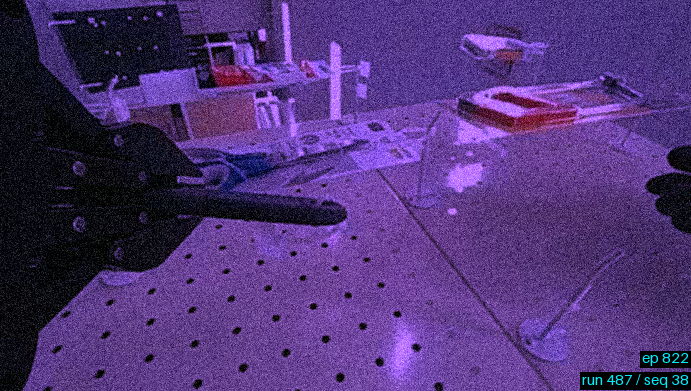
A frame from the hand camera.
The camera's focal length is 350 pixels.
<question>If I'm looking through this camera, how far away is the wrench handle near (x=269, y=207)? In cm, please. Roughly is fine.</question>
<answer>Somewhere near 12 cm.</answer>
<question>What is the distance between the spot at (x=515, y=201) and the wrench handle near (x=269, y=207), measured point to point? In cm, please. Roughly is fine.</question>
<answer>About 34 cm apart.</answer>
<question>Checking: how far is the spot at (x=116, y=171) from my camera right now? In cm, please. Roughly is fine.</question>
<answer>It's about 10 cm away.</answer>
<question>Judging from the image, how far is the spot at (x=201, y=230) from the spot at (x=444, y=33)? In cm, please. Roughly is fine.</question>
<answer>Looks like 234 cm.</answer>
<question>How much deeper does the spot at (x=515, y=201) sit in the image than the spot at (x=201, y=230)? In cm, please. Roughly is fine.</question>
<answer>It's 5 cm deeper.</answer>
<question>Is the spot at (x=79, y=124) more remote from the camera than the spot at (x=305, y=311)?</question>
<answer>no</answer>
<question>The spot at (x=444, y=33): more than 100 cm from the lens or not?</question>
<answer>yes</answer>
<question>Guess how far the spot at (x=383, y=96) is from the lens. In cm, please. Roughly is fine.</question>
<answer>Estimated at 322 cm.</answer>
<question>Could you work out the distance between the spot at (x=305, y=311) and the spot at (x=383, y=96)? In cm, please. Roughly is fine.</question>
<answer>They're about 314 cm apart.</answer>
